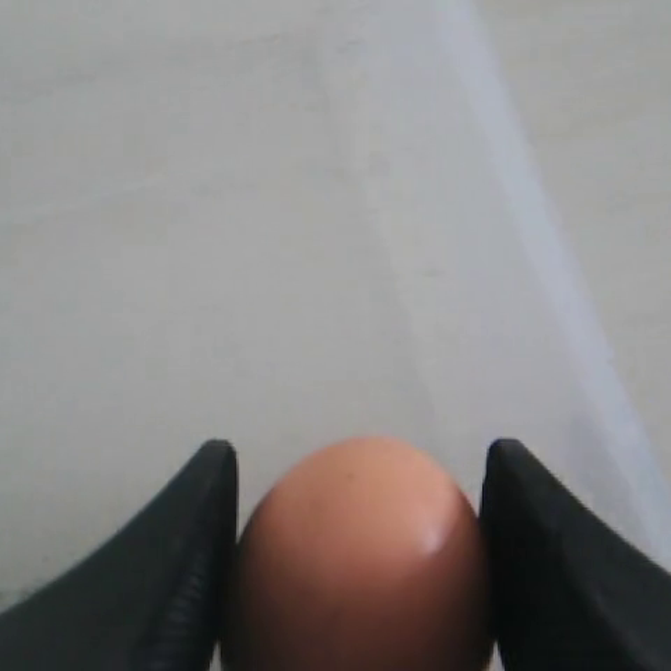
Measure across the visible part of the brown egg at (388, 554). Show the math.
Physical size ≈ 3.6 cm
Edge pixels: (239, 554), (484, 554)
Apparent size = 484 - 239 = 245 px
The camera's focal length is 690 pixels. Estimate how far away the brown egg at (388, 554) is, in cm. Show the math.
Distance = focal length · physical size / apparent size = 690 · 3.6 / 245 = 10.1 cm
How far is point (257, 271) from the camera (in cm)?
18.1
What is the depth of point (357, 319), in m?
0.18
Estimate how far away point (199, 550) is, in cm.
9.4
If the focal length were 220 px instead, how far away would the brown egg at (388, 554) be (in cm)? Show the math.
Distance = focal length · physical size / apparent size = 220 · 3.6 / 245 = 3.2 cm
